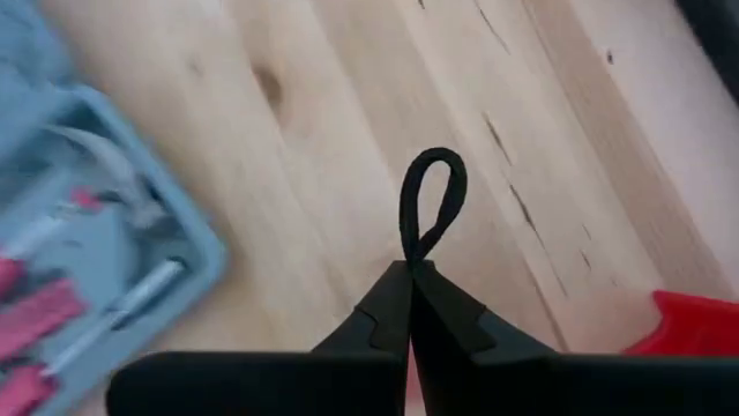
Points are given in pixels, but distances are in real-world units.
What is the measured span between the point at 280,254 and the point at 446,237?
86 millimetres

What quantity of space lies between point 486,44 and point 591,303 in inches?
5.79

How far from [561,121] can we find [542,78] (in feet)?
0.086

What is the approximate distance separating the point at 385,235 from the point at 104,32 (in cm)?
19.3

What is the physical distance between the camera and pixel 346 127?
0.200m

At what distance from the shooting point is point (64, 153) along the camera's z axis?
0.177 meters

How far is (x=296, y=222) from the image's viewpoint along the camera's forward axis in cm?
19.5

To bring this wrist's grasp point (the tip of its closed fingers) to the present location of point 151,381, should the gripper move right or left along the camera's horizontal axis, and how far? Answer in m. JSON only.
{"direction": "left", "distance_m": 0.031}

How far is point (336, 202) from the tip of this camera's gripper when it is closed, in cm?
9.4

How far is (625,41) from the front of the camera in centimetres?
20.5

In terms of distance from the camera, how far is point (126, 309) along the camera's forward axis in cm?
17.1

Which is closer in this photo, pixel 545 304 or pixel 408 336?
pixel 408 336

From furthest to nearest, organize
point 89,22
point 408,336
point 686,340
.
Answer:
point 89,22
point 686,340
point 408,336

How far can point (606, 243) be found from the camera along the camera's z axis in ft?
0.630

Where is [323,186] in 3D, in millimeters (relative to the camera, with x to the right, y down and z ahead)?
(-25, -12, 197)

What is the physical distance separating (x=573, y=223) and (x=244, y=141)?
0.178 metres

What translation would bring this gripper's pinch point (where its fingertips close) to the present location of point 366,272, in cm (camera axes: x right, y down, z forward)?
(-1.3, 1.3, 8.2)

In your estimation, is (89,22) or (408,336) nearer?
(408,336)

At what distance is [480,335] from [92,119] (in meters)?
0.205

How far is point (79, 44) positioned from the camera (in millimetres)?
208

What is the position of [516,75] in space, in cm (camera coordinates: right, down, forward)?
(7.9, -7.3, 20.3)

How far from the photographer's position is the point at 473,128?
0.656 feet

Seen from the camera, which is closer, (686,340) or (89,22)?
(686,340)

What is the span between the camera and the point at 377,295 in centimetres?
8.0

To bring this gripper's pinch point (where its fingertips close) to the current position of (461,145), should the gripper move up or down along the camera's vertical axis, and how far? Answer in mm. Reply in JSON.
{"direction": "up", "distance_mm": 53}

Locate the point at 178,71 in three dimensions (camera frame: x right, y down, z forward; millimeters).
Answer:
(-106, -77, 205)

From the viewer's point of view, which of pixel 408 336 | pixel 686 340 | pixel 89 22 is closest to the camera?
pixel 408 336
